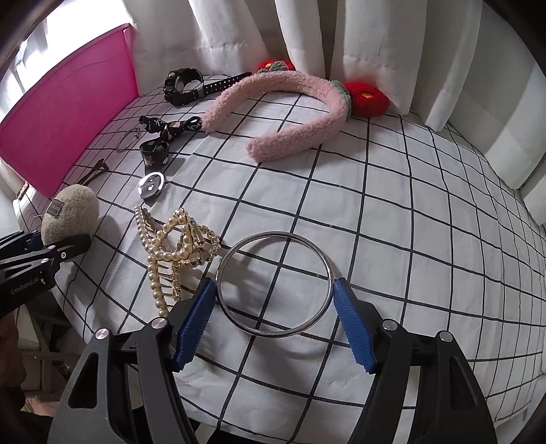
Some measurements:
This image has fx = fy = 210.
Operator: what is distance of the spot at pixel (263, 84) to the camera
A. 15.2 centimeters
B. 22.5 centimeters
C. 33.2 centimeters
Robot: B
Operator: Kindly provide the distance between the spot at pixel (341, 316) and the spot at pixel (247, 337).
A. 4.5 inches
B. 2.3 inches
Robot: B
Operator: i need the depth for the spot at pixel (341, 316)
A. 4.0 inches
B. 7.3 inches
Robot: A
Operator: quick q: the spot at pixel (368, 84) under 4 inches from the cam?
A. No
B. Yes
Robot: A
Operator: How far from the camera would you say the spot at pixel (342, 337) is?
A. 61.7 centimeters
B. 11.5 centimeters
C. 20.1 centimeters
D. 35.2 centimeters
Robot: B
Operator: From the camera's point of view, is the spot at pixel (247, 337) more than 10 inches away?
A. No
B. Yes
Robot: A
